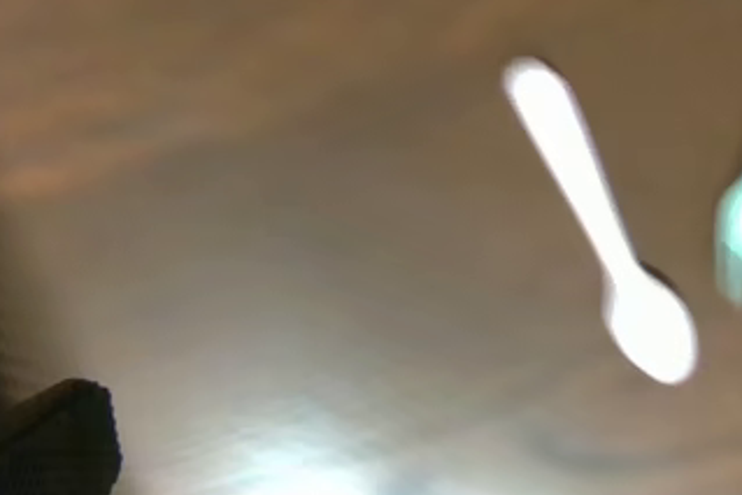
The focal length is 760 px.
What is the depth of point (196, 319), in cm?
34.6
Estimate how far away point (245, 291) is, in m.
0.34
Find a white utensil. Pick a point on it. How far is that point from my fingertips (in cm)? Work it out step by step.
Where the fingertips would meet: pixel (442, 450), depth ~ 9.5 cm
White utensil: pixel (650, 324), depth ~ 35.0 cm
Forward = object depth - fingertip depth = 35.0 - 9.5 = 25.5 cm
Right of the fingertips ~ 9.6 cm
Down from the fingertips ~ 3.5 cm
Total distance = sqrt(forward**2 + right**2 + down**2) = sqrt(25.5**2 + 9.6**2 + 3.5**2) = 27.5 cm
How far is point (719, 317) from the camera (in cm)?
35.3
